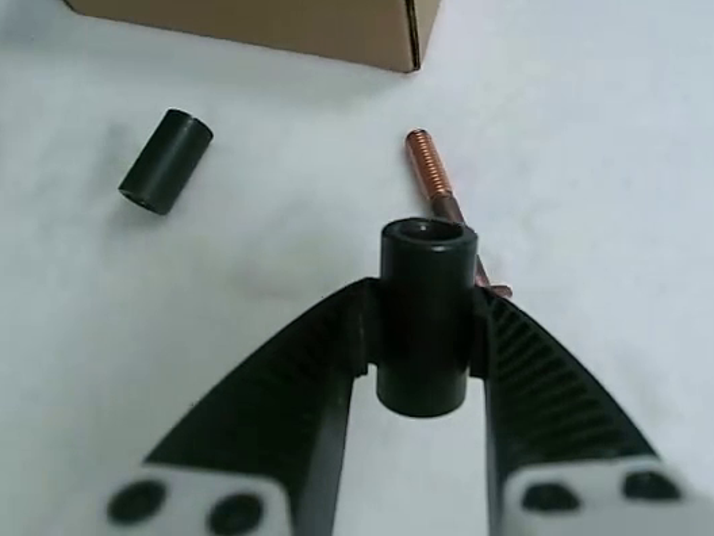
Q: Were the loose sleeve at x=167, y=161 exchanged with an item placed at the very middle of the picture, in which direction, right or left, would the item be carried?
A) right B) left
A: B
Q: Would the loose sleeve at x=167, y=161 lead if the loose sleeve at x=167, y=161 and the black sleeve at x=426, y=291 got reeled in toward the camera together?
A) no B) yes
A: A
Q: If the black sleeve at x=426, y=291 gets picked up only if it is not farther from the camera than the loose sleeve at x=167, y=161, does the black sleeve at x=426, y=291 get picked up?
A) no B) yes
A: B
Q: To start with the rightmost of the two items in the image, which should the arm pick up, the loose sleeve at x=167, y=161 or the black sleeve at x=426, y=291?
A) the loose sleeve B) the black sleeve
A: B
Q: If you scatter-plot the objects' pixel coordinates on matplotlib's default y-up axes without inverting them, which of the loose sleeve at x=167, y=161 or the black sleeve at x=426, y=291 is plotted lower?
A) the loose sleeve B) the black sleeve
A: A
